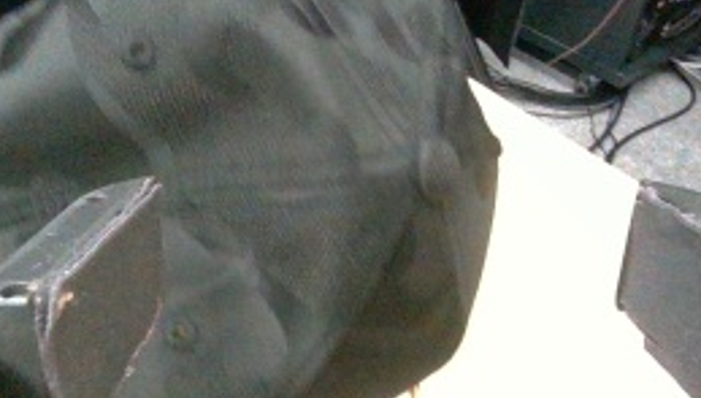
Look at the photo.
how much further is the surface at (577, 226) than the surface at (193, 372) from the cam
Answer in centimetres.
29.4 centimetres

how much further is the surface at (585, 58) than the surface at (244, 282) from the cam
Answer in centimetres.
142.9 centimetres

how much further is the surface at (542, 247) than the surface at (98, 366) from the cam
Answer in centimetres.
35.2 centimetres

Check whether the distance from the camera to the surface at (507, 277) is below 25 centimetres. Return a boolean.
False

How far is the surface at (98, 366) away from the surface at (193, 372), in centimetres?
7.9 centimetres

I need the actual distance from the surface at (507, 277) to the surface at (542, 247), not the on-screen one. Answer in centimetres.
4.3 centimetres

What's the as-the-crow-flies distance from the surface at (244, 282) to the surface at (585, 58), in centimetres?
162.2 centimetres

